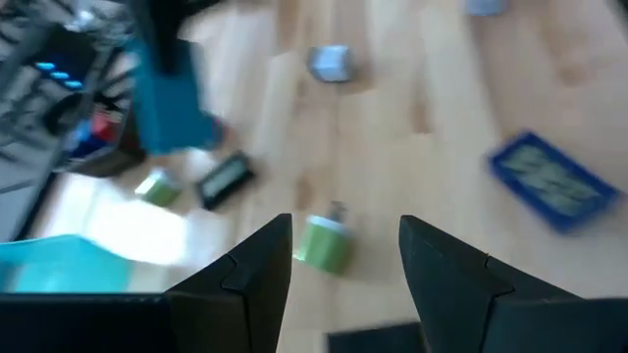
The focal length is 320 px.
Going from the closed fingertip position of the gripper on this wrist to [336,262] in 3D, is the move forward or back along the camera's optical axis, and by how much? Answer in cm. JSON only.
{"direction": "forward", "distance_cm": 11.1}

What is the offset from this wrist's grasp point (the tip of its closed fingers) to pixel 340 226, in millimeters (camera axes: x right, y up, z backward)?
(7, -14, -113)

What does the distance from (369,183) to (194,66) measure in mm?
154

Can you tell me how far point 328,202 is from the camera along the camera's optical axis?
269 mm

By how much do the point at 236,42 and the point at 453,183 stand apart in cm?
38.1

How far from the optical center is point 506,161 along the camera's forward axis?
8.12 inches

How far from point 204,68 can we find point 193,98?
33.4 centimetres

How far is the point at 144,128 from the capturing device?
0.179 metres

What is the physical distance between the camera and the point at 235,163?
12.82 inches

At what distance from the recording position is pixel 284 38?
1.362 ft

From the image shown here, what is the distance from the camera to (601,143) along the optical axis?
197 mm

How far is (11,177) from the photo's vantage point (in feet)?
10.381

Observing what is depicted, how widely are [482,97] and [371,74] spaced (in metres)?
0.109

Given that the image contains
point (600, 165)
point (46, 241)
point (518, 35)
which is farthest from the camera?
point (46, 241)

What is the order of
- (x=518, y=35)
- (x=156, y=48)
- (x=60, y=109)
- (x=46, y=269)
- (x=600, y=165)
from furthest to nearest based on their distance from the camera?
(x=60, y=109) > (x=46, y=269) > (x=518, y=35) > (x=600, y=165) > (x=156, y=48)

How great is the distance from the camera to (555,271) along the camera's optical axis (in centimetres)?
17.9

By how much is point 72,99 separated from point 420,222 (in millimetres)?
710

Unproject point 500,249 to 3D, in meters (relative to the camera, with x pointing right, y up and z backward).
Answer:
(0.115, -0.044, -0.196)

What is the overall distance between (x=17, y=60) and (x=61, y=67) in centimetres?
42.0

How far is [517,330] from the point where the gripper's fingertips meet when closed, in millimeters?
63

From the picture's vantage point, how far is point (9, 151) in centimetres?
329.7

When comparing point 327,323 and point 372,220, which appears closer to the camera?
point 327,323

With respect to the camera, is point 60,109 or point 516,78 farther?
point 60,109

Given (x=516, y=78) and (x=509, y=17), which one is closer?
(x=516, y=78)

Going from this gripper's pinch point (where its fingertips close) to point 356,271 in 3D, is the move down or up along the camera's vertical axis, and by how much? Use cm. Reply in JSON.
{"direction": "down", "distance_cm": 4.8}

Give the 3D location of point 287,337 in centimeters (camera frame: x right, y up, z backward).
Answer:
(-2.1, -11.6, -23.1)

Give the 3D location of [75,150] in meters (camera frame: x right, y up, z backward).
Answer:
(-0.311, 0.037, -0.406)
